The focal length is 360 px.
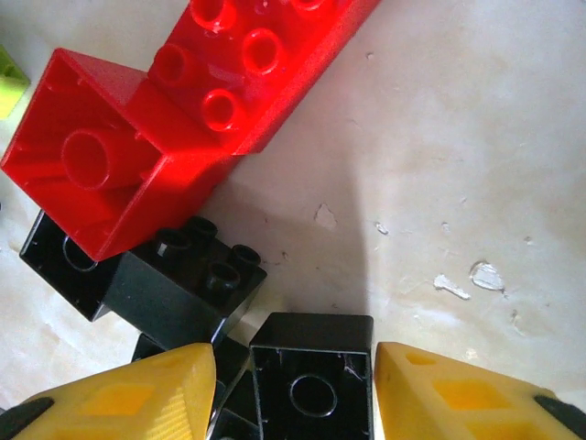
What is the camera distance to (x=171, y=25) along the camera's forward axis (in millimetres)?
106

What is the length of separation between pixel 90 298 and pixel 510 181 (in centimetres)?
12.2

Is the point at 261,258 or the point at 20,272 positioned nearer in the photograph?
the point at 261,258

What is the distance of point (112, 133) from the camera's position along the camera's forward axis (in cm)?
7.7

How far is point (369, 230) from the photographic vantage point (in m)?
0.104

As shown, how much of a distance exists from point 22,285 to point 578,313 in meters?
0.193

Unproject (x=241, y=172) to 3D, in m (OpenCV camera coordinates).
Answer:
(-0.016, -0.016, 0.110)

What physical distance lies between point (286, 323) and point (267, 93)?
0.063 metres

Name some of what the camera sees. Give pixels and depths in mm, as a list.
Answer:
- big red brick (183, 101): 88 mm
- black brick (311, 390): 99 mm

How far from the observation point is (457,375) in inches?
2.81

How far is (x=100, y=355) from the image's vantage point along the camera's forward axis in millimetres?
143

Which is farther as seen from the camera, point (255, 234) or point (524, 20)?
point (255, 234)

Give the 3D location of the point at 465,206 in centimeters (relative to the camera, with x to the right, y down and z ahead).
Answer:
(4.6, -0.5, 9.6)

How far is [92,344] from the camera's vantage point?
5.61 inches

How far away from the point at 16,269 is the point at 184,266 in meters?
0.096

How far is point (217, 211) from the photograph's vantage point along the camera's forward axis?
0.378ft

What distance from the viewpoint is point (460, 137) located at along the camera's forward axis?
9.2 cm

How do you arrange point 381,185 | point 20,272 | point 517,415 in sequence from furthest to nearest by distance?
point 20,272 → point 381,185 → point 517,415
